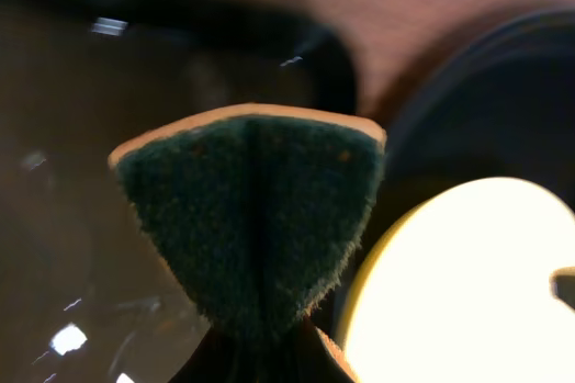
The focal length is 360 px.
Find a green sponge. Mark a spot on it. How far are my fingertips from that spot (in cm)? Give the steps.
Where the fingertips would meet: at (258, 312), depth ≈ 9.5 cm
Green sponge: at (250, 181), depth ≈ 7.1 cm
Forward = object depth - fingertip depth = 7.1 - 9.5 = -2.4 cm
Right of the fingertips ≈ -0.1 cm
Down from the fingertips ≈ -3.5 cm
Total distance = sqrt(forward^2 + right^2 + down^2) = sqrt((-2.4)^2 + (-0.1)^2 + (-3.5)^2) = 4.2 cm
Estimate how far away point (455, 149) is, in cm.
20.9
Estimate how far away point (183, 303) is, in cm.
16.7
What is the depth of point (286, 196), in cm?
7.1
